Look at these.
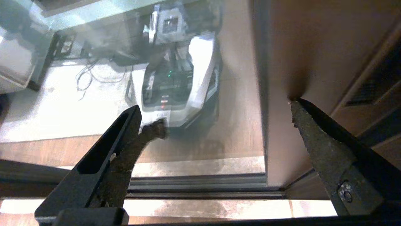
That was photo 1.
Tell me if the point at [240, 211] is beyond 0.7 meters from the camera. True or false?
true

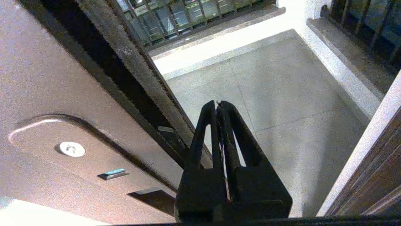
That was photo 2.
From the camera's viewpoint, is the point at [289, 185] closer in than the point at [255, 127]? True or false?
true

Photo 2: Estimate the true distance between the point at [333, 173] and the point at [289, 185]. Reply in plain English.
The 3D distance between the point at [333, 173] and the point at [289, 185] comes to 0.240 meters.

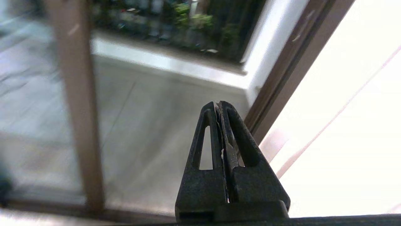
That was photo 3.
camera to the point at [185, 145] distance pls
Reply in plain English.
From the lens, the point at [185, 145] is about 1.605 meters away.

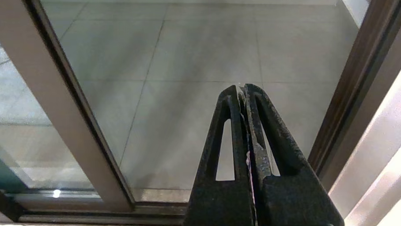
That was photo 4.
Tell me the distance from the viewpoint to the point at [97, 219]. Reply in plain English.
The distance from the camera to the point at [97, 219] is 1.172 meters.

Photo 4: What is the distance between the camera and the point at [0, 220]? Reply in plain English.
As far as I can tell, the point at [0, 220] is 1.192 meters from the camera.

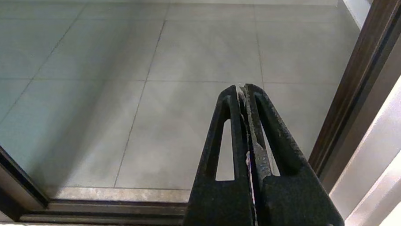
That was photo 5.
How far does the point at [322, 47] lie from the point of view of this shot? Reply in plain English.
The point at [322, 47] has a depth from the camera of 1.615 meters.

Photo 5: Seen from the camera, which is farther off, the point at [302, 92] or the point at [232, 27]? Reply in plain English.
For the point at [302, 92] versus the point at [232, 27], the deeper object is the point at [232, 27].

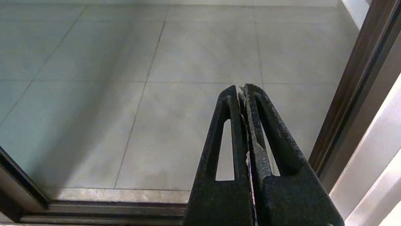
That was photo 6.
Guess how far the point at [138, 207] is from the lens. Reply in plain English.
Measured from the camera, the point at [138, 207] is 1.149 meters away.

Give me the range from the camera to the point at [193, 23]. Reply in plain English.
The depth of the point at [193, 23] is 1.860 meters.

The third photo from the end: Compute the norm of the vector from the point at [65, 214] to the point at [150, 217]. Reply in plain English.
distance from the point at [65, 214] to the point at [150, 217] is roughly 0.347 meters

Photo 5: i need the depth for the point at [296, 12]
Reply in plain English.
The point at [296, 12] is at a depth of 1.870 meters.

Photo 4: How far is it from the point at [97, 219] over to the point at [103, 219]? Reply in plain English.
distance from the point at [97, 219] to the point at [103, 219] is roughly 0.027 meters

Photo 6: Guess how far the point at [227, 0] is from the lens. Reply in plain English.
The estimated depth of the point at [227, 0] from the camera is 2.016 meters.

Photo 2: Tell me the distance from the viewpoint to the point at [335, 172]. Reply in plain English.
Seen from the camera, the point at [335, 172] lies at a depth of 1.079 meters.

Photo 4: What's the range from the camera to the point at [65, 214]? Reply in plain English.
The distance from the camera to the point at [65, 214] is 1.196 meters.

